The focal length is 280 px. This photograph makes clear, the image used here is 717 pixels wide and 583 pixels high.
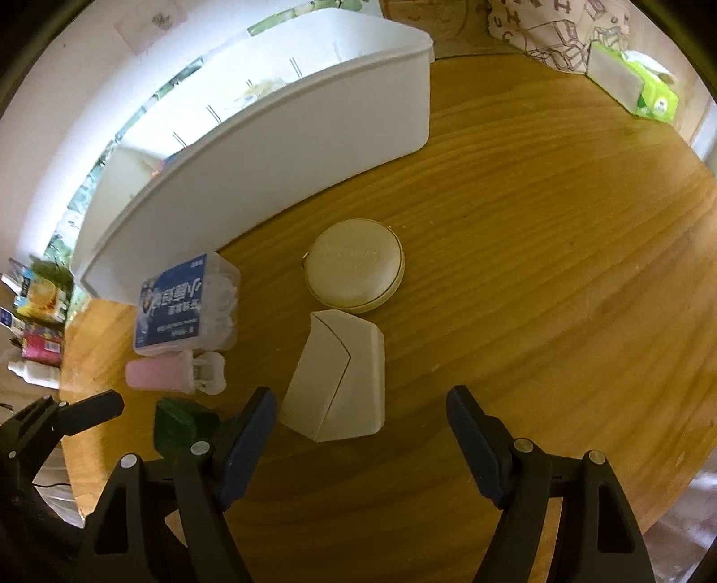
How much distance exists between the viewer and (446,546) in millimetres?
104

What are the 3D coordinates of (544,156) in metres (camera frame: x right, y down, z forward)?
(0.133, -0.118, 0.145)

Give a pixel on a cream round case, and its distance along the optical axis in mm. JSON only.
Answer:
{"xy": [356, 265], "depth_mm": 138}

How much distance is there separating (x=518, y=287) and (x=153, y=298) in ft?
0.756

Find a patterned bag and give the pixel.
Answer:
[551, 32]

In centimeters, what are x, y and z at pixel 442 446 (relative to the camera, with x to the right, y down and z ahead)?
(3.9, 6.4, 12.1)

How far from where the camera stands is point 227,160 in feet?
0.386

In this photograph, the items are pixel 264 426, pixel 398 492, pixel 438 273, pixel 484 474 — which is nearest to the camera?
pixel 484 474

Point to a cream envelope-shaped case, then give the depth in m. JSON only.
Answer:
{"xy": [340, 376], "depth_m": 0.117}

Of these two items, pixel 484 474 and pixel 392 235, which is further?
pixel 392 235

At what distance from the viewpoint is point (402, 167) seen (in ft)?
0.549

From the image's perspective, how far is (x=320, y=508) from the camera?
12.6 cm

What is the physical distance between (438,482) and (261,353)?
4.82 inches

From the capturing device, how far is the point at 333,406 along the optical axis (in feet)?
0.379

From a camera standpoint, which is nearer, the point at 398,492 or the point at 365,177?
the point at 398,492

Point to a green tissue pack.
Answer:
(645,85)

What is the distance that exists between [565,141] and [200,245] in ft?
0.974

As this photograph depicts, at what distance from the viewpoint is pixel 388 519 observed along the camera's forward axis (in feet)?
0.381

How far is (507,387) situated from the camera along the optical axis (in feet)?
0.395

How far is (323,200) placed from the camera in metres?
0.175

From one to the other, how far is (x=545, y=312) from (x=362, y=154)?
0.467 feet
